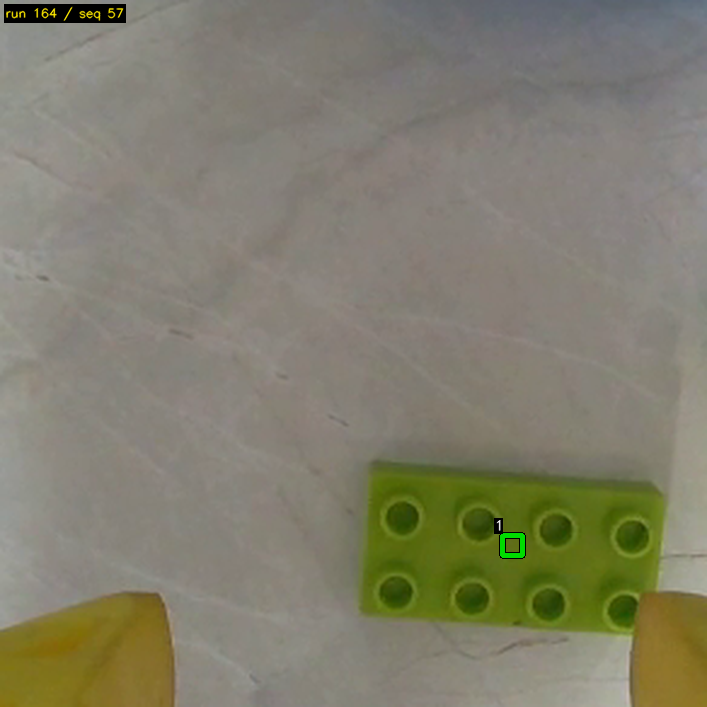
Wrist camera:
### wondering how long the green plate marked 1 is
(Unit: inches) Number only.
2.5

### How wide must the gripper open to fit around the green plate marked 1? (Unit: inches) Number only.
1.3

